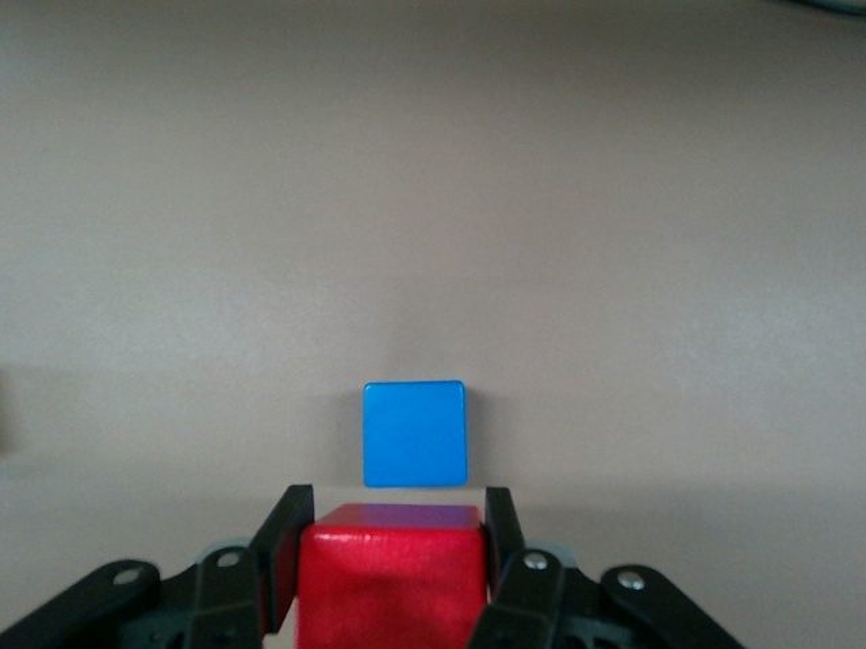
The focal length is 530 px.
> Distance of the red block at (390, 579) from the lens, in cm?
About 13.7 cm
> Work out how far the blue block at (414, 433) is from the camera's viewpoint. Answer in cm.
About 24.7 cm
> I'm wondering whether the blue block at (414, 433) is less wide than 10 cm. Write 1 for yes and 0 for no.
1
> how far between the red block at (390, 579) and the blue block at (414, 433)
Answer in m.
About 0.111 m
